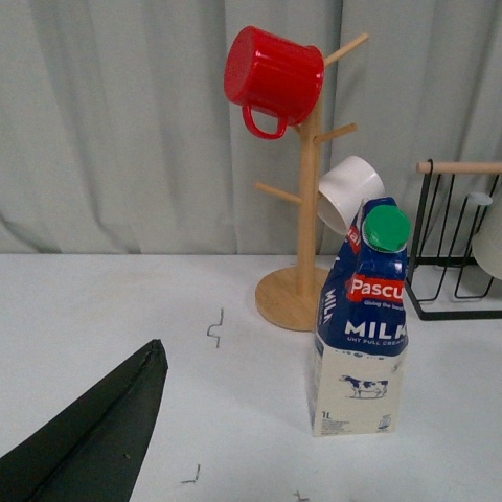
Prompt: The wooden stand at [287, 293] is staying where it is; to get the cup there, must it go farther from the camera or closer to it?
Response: Farther

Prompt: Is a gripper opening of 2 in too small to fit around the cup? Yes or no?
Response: Yes

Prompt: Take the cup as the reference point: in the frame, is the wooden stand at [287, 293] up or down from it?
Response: Down

